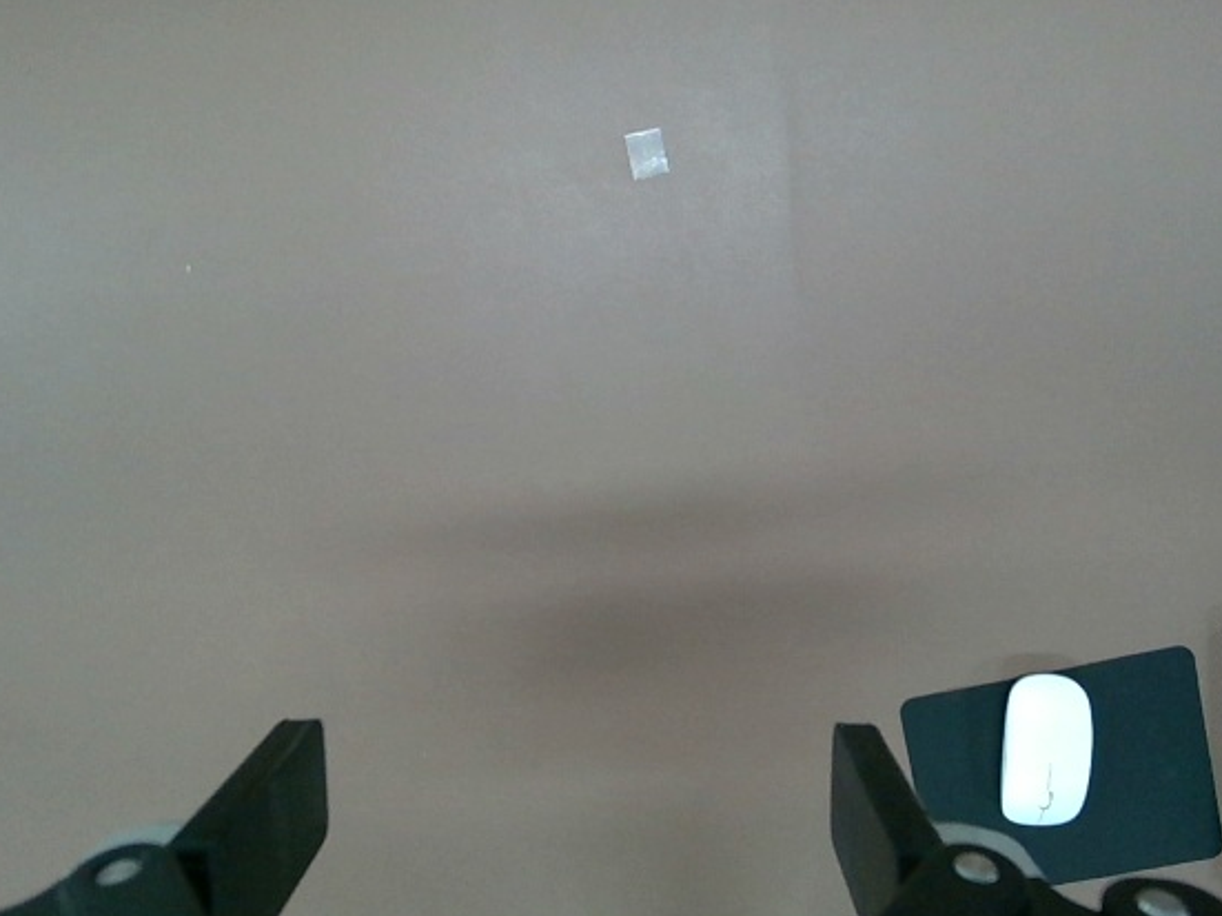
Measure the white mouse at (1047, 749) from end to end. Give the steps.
Physical size ≈ 10.4 cm
Endpoints: (1043, 826), (1051, 675)
Apparent size = √((1051 − 1043)² + (826 − 675)²) = 151 px
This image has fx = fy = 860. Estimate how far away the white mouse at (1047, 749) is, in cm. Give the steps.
Distance from the camera = focal length × physical size / apparent size = 860 × 10.4 / 151 = 59.2 cm
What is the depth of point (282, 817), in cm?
13.3
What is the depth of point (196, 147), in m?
0.575
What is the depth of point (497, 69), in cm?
55.8
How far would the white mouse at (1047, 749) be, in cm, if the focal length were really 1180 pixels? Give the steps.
Distance from the camera = focal length × physical size / apparent size = 1180 × 10.4 / 151 = 81.3 cm
